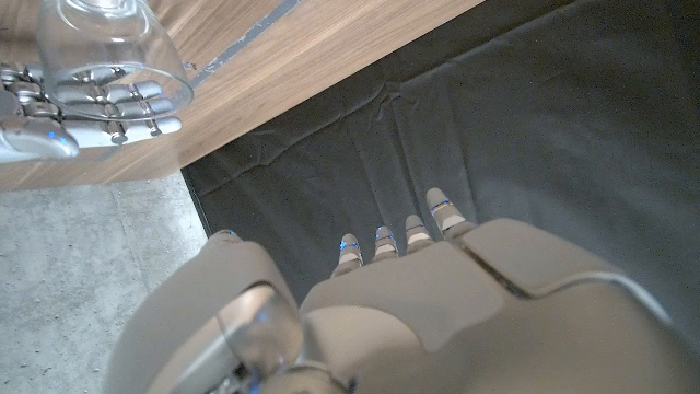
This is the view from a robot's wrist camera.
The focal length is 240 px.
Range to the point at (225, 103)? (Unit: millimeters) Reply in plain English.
The estimated depth of the point at (225, 103) from the camera is 495 millimeters.
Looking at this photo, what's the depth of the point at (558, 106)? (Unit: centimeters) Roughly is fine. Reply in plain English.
In this image, the depth of the point at (558, 106) is roughly 39 centimeters.
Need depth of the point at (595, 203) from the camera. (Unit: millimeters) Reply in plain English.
From the viewpoint of this photo, the point at (595, 203) is 389 millimeters away.
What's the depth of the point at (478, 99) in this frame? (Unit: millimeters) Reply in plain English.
The range from the camera to the point at (478, 99) is 442 millimeters.
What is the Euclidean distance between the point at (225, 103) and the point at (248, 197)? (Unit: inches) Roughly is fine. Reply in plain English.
Taking depth into account, the point at (225, 103) and the point at (248, 197) are 12 inches apart.
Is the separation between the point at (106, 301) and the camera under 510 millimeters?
no
